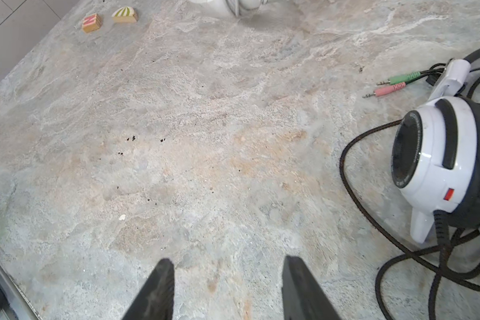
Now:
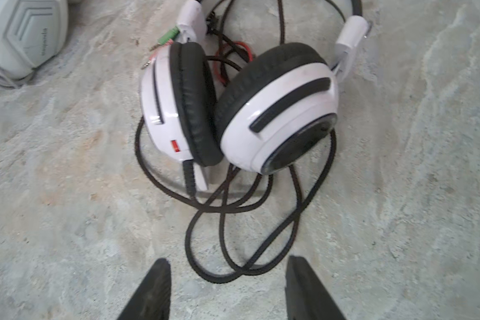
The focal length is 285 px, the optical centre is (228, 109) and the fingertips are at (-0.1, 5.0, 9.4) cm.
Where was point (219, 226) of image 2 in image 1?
[425, 286]
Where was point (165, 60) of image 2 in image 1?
[469, 113]
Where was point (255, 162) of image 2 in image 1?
out of view
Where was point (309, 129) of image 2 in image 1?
out of view
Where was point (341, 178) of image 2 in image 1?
out of view
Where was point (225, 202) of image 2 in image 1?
[443, 266]
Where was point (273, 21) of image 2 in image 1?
out of view
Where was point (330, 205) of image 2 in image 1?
out of view
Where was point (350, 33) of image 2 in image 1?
out of view
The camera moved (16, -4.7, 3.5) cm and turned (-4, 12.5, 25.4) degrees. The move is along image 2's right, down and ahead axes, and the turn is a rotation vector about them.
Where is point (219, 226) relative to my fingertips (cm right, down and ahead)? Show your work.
In image 1: (425, 286)
Lens distortion: small
Without the rotation = (425, 286) rotated by (4, -12.5, -25.4) degrees = (384, 167)
Parallax in x = 384 - 219 = 165 px
Pixels from centre = 384 - 228 = 156 px
Depth = (focal length × move right - pixels from centre × move ahead) / parallax = (285 × 16 - 156 × 3.5) / 165 = (4560 - 546) / 165 = 4014 / 165 = 24.3 cm
Right of the camera ≈ -0.7 cm
Down from the camera ≈ 9.3 cm
From the fingertips = (right, down, depth) - fingertips = (-0.7, 9.3, 24.3) - (-0.1, 5.0, 9.4) = (-0.6, 4.3, 14.9) cm
Is that point where the fingertips would close? no
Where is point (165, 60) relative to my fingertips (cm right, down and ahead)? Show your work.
In image 1: (469, 113)
Lens distortion: small
Without the rotation = (469, 113) rotated by (4, -12.5, -25.4) degrees = (359, 16)
Parallax in x = 359 - 165 = 194 px
Pixels from centre = 359 - 228 = 131 px
Depth = (focal length × move right - pixels from centre × move ahead) / parallax = (285 × 16 - 131 × 3.5) / 194 = (4560 - 458.5) / 194 = 4101.5 / 194 = 21.1 cm
Right of the camera ≈ -4.6 cm
Down from the camera ≈ -3.4 cm
From the fingertips = (right, down, depth) - fingertips = (-4.6, -3.4, 21.1) - (-0.1, 5.0, 9.4) = (-4.5, -8.4, 11.7) cm
Is that point where the fingertips would close? no
